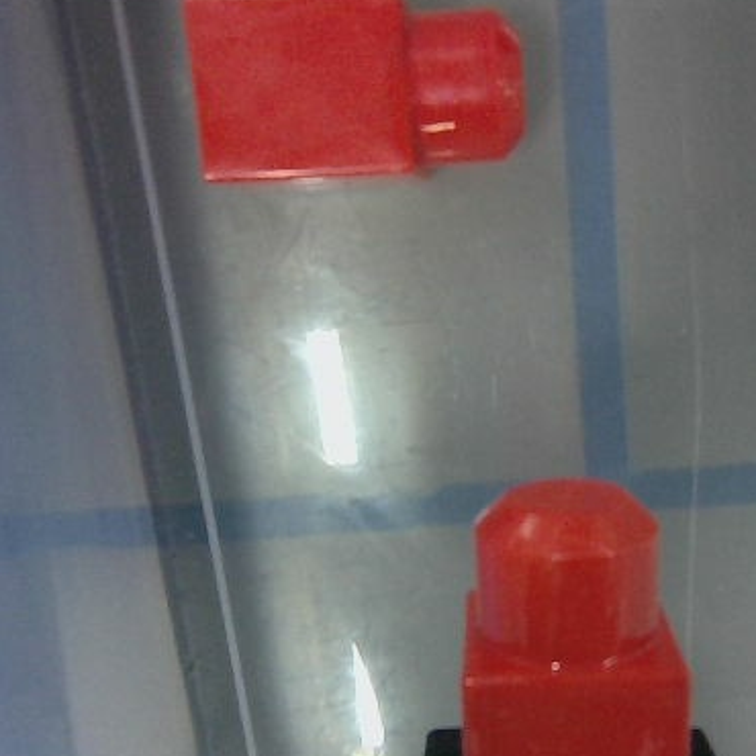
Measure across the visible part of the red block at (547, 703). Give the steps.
Real size ≈ 3.1 cm
Opposite edges: (464, 703), (687, 703)
Size in the image = 687 - 464 = 223 px
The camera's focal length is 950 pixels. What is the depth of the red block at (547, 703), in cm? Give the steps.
Depth = focal length * real size / size in the image = 950 * 3.1 / 223 = 13.2 cm
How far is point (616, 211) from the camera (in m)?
0.205
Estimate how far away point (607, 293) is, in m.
0.209
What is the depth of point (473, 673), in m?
0.135
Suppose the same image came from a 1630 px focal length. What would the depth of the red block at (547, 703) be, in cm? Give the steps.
Depth = focal length * real size / size in the image = 1630 * 3.1 / 223 = 22.7 cm
